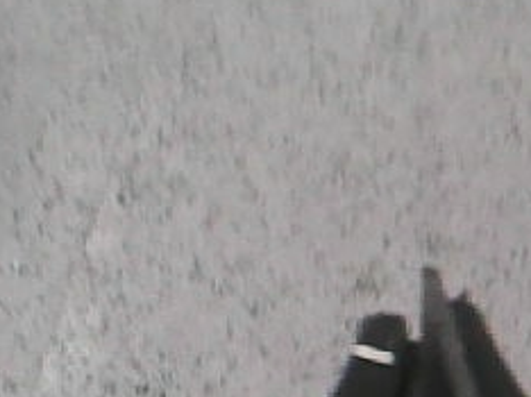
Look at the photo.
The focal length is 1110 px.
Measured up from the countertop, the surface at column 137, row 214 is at 0.0 inches.
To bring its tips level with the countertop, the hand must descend 5.8 inches.
